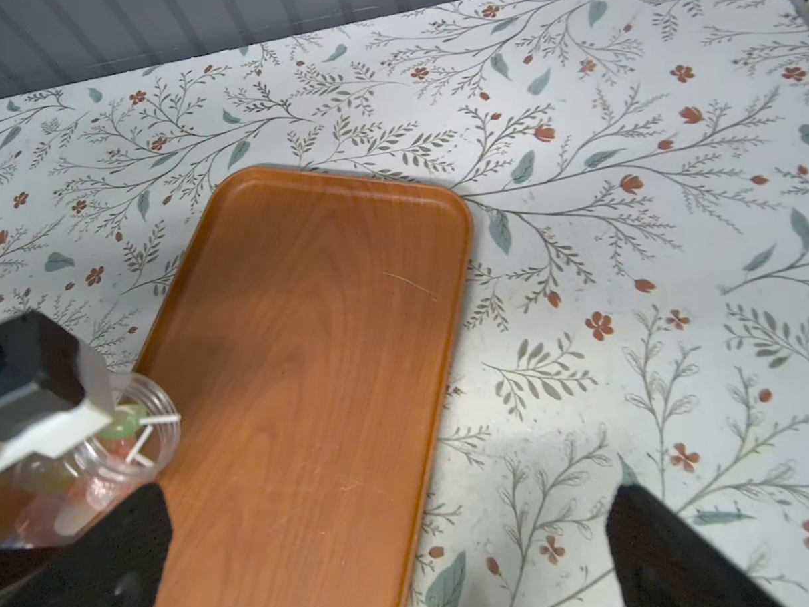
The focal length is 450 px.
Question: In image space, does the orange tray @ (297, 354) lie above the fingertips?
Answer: yes

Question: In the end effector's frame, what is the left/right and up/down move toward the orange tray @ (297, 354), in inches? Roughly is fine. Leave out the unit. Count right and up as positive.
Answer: (-3, -4)

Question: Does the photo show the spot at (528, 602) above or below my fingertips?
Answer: below

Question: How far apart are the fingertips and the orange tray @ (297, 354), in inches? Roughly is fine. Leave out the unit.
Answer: 9

